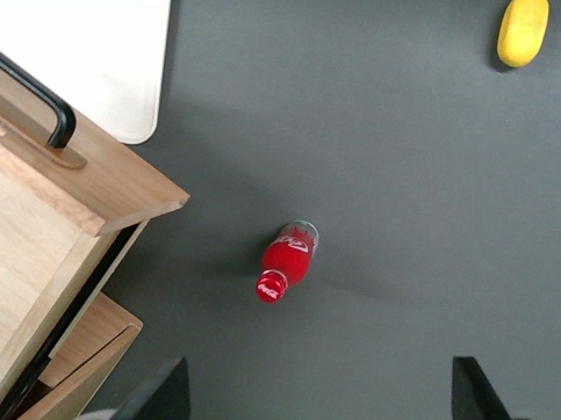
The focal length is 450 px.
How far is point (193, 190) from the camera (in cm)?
61.2
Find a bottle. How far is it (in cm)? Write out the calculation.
Position in the image: (287, 258)
Edges: (265, 253), (307, 270)
Apparent size = sqrt((307 - 265)^2 + (270 - 253)^2) = 45 px
True size: about 5.1 cm
Depth = focal length * true size / apparent size = 450 * 5.1 / 45 = 51.0 cm
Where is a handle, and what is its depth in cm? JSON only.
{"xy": [60, 137], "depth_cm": 32.8}
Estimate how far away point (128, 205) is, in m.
0.343
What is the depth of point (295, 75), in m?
0.575
